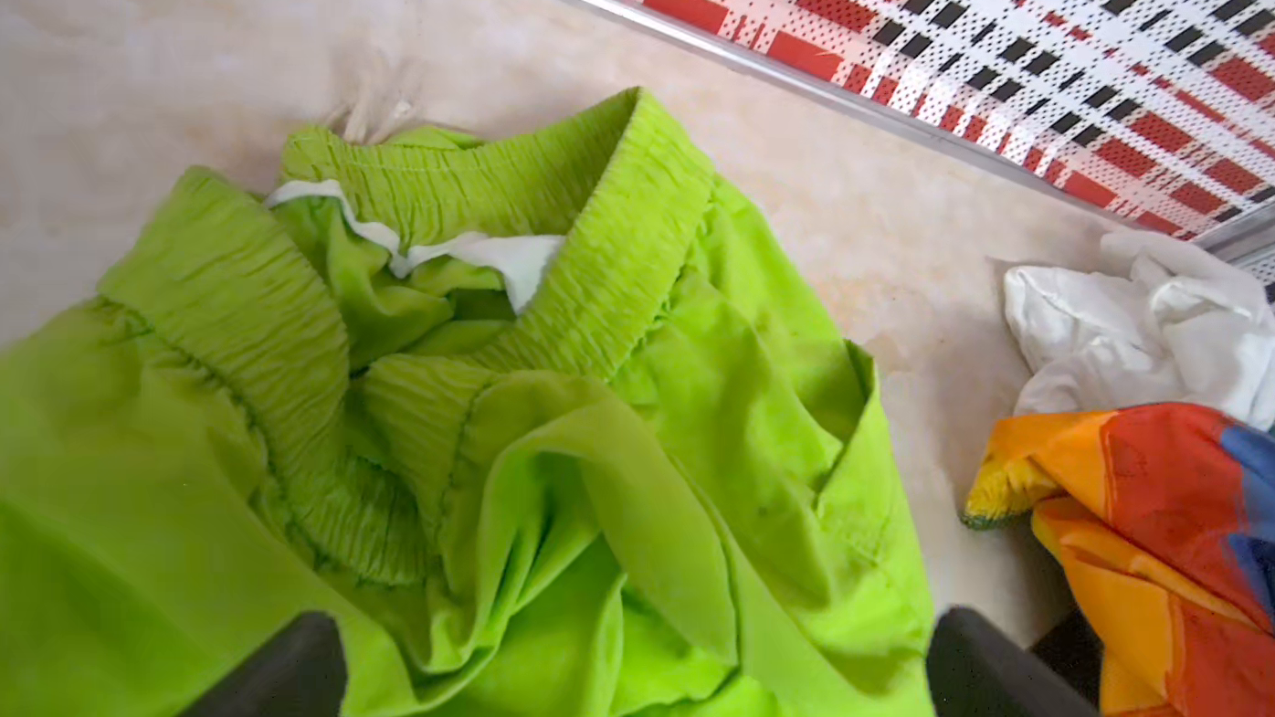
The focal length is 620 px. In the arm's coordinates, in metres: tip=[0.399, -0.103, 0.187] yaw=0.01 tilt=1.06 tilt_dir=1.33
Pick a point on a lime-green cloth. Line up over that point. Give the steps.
Lime-green cloth: at (546, 593)
Going straight down, the gripper lands at: (486, 671)
Error right in the image ≈ 0.014 m
Error up in the image ≈ 0.019 m
Image right, in the arm's axes = (cos(yaw), sin(yaw)) = (cos(0.01), sin(0.01)) = (1.000, 0.010)
Image up, in the arm's axes = (-sin(yaw), cos(yaw)) = (-0.010, 1.000)
Move = error right × image right + error up × image up = 0.014 × (1.000, 0.010) + 0.019 × (-0.010, 1.000) = (0.014, 0.019) m
Goal = tip + move = (0.399, -0.103) + (0.014, 0.019) = (0.413, -0.084) m
Length of the move = √(0.014² + 0.019²) = 0.024 m
Lined up before the move (within 0.02 m)? 0.024 ≥ 0.02, so no
